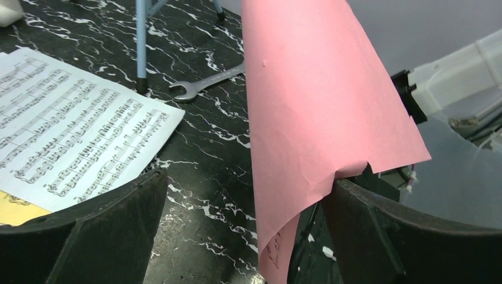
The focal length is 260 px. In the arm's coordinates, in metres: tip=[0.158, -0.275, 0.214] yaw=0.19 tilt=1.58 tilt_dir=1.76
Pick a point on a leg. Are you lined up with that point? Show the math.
Leg: pixel (141, 83)
Going straight down, the gripper lands at: (198, 265)
Error right in the image ~ -0.127 m
Error up in the image ~ 0.264 m
Image right, in the arm's axes = (cos(yaw), sin(yaw)) = (cos(0.19), sin(0.19)) = (0.982, 0.189)
Image up, in the arm's axes = (-sin(yaw), cos(yaw)) = (-0.189, 0.982)
Move = error right * image right + error up * image up = -0.127 * (0.982, 0.189) + 0.264 * (-0.189, 0.982) = (-0.175, 0.235) m
Target = tip + move = (0.158, -0.275) + (-0.175, 0.235) = (-0.017, -0.040) m
Length of the move = sqrt((-0.175)**2 + 0.235**2) = 0.293 m
Lined up (within 0.02 m)? 0.293 >= 0.02, so no
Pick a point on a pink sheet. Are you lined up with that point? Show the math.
Pink sheet: pixel (331, 124)
Going straight down, the gripper lands at: (198, 265)
Error right in the image ~ 0.038 m
Error up in the image ~ 0.012 m
Image right, in the arm's axes = (cos(yaw), sin(yaw)) = (cos(0.19), sin(0.19)) = (0.982, 0.189)
Image up, in the arm's axes = (-sin(yaw), cos(yaw)) = (-0.189, 0.982)
Move = error right * image right + error up * image up = 0.038 * (0.982, 0.189) + 0.012 * (-0.189, 0.982) = (0.035, 0.019) m
Target = tip + move = (0.158, -0.275) + (0.035, 0.019) = (0.193, -0.256) m
Length of the move = sqrt(0.035**2 + 0.019**2) = 0.040 m
Lined up (within 0.02 m)? 0.040 >= 0.02, so no
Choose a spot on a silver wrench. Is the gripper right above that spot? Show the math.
Silver wrench: pixel (194, 87)
Going straight down, the gripper lands at: (198, 265)
Error right in the image ~ -0.044 m
Error up in the image ~ 0.296 m
Image right, in the arm's axes = (cos(yaw), sin(yaw)) = (cos(0.19), sin(0.19)) = (0.982, 0.189)
Image up, in the arm's axes = (-sin(yaw), cos(yaw)) = (-0.189, 0.982)
Move = error right * image right + error up * image up = -0.044 * (0.982, 0.189) + 0.296 * (-0.189, 0.982) = (-0.099, 0.282) m
Target = tip + move = (0.158, -0.275) + (-0.099, 0.282) = (0.059, 0.007) m
Length of the move = sqrt((-0.099)**2 + 0.282**2) = 0.299 m
Lined up (within 0.02 m)? 0.299 >= 0.02, so no
